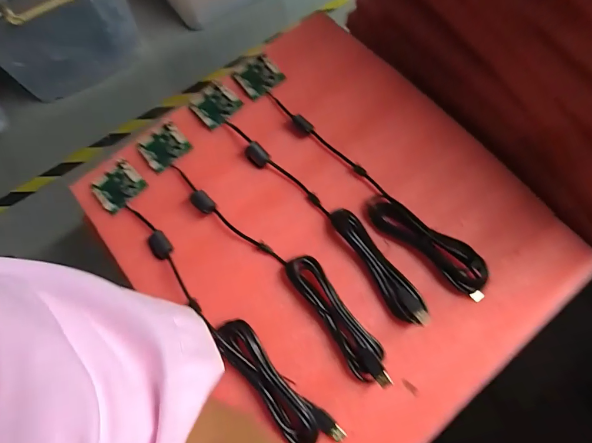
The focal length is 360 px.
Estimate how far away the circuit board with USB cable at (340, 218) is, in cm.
43.3
